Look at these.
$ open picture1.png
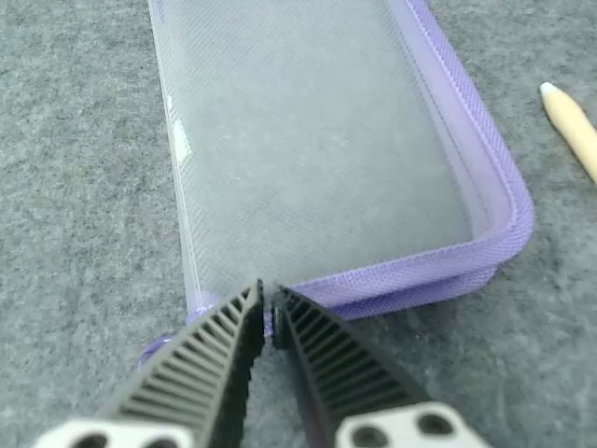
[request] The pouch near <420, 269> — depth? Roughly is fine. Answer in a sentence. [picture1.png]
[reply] By my estimate, the pouch near <420, 269> is 137 mm from the camera.
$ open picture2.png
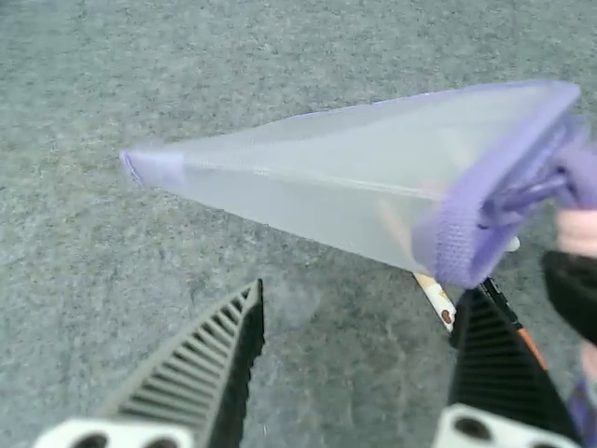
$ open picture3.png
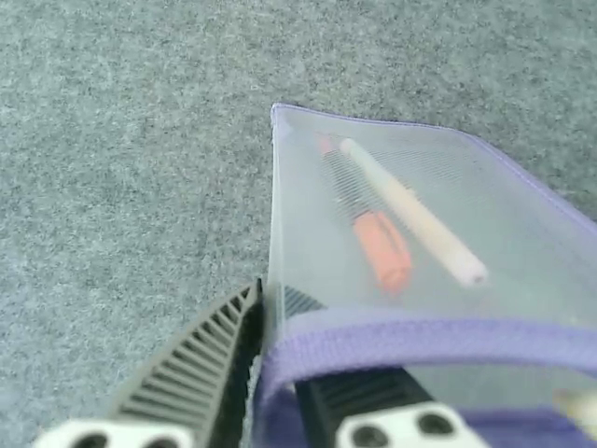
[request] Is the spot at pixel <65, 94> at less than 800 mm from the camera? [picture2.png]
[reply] yes
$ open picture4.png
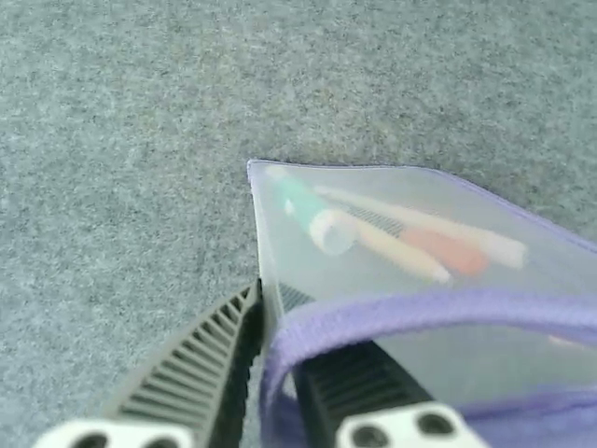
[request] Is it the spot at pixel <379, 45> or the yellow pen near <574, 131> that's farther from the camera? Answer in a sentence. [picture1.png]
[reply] Comparing how far the spot at pixel <379, 45> and the yellow pen near <574, 131> are from the camera, the farther is the spot at pixel <379, 45>.
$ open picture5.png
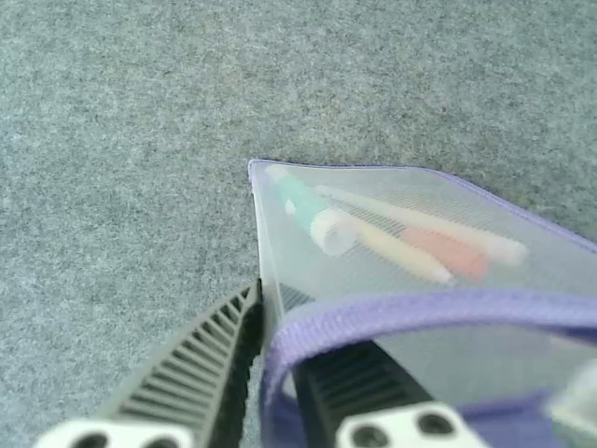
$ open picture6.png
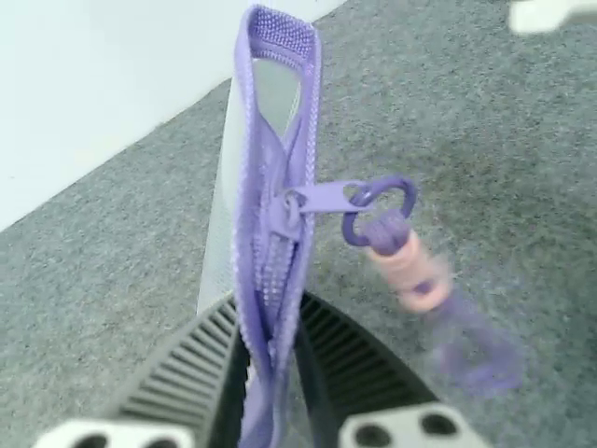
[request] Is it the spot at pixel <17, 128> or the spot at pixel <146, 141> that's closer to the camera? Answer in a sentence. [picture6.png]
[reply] Of the spot at pixel <17, 128> and the spot at pixel <146, 141>, the shallower in depth is the spot at pixel <17, 128>.
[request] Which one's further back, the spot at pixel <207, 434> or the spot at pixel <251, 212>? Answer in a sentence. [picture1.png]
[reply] Between the spot at pixel <207, 434> and the spot at pixel <251, 212>, the one lying at greater depth is the spot at pixel <251, 212>.
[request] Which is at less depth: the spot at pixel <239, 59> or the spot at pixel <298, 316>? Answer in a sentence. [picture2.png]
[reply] Between the spot at pixel <239, 59> and the spot at pixel <298, 316>, the one more in the foreground is the spot at pixel <298, 316>.
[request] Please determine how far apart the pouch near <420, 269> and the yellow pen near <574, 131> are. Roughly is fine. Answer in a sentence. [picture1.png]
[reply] The direct distance between the pouch near <420, 269> and the yellow pen near <574, 131> works out to 97 mm.
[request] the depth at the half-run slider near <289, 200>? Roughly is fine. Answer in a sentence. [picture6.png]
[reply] The half-run slider near <289, 200> appears at a camera distance of 111 mm.
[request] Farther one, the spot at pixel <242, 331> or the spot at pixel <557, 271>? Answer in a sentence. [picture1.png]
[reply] In terms of distance to the camera, between the spot at pixel <242, 331> and the spot at pixel <557, 271> the larger belongs to the spot at pixel <557, 271>.
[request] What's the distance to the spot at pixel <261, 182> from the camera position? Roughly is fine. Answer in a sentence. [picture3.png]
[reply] Measured from the camera, the spot at pixel <261, 182> is 270 mm away.
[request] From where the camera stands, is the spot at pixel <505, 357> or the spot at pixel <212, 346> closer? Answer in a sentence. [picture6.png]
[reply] Of the two, the spot at pixel <505, 357> and the spot at pixel <212, 346>, the one nearest the camera is the spot at pixel <212, 346>.
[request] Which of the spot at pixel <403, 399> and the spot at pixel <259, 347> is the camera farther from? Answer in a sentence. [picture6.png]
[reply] Of the spot at pixel <403, 399> and the spot at pixel <259, 347>, the more remote from the camera is the spot at pixel <259, 347>.
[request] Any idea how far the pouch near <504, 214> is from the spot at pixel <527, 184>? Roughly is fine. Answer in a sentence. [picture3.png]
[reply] The actual distance between the pouch near <504, 214> and the spot at pixel <527, 184> is close to 30 mm.
